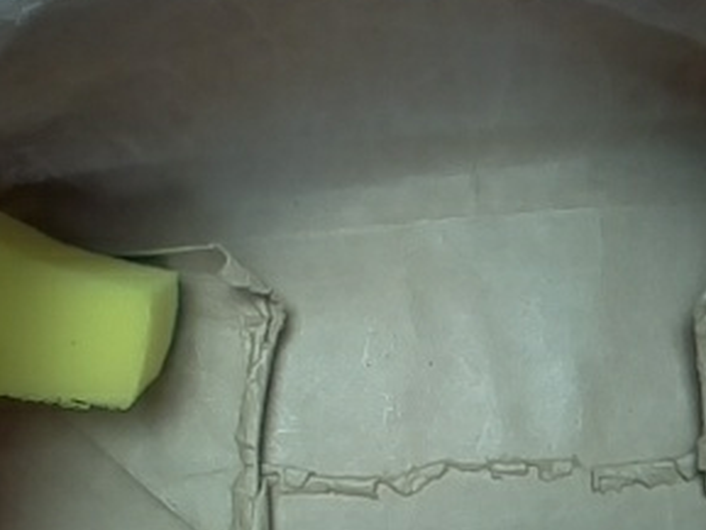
The range from the camera to the point at x=629, y=291 is 19.3 centimetres.
The segment joining the point at x=35, y=15 and the point at x=629, y=291 has a length of 14.0 centimetres.
In the real scene, the point at x=306, y=409 and the point at x=42, y=374 are separated by 5.9 centimetres, point to point.
A straight line from the point at x=387, y=382 to the point at x=372, y=301 would be 2.0 centimetres long.
The camera is separated from the point at x=306, y=409 by 18.7 centimetres.
Of the pair the point at x=387, y=382 and the point at x=35, y=15, the one farther out is the point at x=387, y=382.
Looking at the point at x=42, y=374 and the point at x=379, y=235, the camera sits closer to the point at x=42, y=374.
Seen from the camera, the point at x=372, y=301 lies at a depth of 19.4 centimetres.
